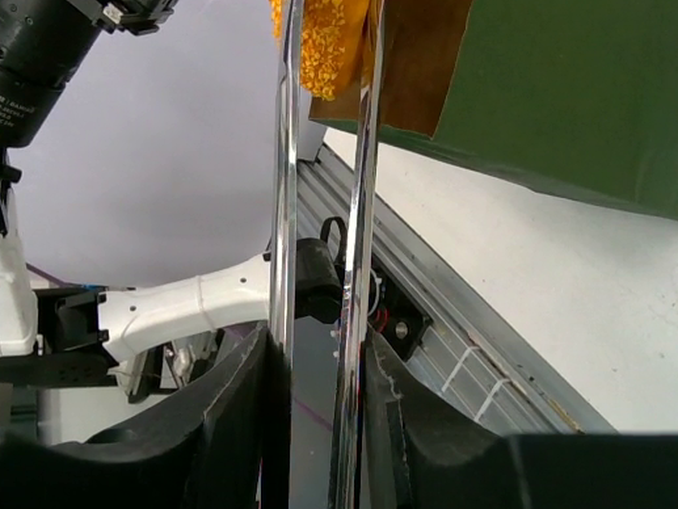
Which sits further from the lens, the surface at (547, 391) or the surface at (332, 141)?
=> surface at (332, 141)
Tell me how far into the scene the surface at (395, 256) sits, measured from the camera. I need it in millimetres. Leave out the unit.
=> 645
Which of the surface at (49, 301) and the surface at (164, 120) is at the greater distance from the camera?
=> surface at (164, 120)
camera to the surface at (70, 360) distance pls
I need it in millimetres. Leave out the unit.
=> 518
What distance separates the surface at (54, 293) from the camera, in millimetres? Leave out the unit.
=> 536
